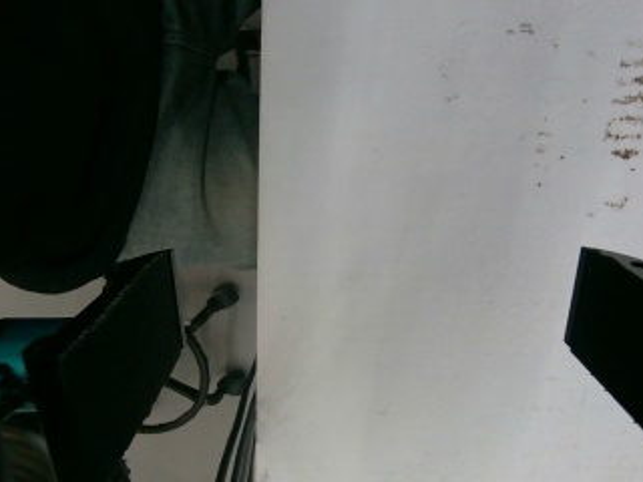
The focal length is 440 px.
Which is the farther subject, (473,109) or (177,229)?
(177,229)

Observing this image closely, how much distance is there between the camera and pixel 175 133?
1.232ft

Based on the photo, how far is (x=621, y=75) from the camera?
26.5 cm

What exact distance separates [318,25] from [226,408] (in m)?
1.04

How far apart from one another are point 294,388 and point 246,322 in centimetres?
73.9

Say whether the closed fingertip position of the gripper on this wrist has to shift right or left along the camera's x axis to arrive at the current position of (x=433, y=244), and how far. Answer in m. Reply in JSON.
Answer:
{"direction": "right", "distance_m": 0.066}

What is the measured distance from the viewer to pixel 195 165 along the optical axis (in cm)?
38.1

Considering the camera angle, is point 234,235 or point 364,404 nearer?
point 364,404

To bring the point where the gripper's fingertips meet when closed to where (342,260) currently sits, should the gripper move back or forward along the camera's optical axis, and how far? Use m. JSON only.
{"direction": "forward", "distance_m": 0.194}

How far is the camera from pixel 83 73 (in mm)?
286

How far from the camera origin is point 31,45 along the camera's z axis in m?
0.25

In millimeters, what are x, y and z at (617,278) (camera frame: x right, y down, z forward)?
(57, 7, 83)

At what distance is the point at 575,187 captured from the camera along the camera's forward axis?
0.931 feet

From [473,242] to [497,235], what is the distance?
0.02 metres

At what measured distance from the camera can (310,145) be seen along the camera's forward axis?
0.29 metres

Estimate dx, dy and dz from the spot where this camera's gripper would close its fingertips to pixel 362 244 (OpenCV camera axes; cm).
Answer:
(1.8, -0.4, 19.0)

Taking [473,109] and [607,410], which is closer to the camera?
[473,109]

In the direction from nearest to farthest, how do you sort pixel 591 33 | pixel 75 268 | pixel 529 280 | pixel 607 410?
pixel 591 33
pixel 529 280
pixel 607 410
pixel 75 268

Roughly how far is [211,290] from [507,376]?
82.8 centimetres

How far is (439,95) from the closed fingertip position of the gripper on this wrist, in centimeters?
20.0

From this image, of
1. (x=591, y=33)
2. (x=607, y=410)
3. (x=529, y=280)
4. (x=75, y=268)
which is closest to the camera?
(x=591, y=33)

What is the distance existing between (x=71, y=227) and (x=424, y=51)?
11.05 inches

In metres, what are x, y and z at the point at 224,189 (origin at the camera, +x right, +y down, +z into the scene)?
(-0.086, -0.045, 0.386)

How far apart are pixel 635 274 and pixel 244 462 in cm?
34.0

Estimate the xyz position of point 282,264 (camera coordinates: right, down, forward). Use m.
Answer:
(-0.028, 0.016, 0.310)

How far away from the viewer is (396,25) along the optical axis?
265mm

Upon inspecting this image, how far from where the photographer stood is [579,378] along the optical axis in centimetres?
32.0
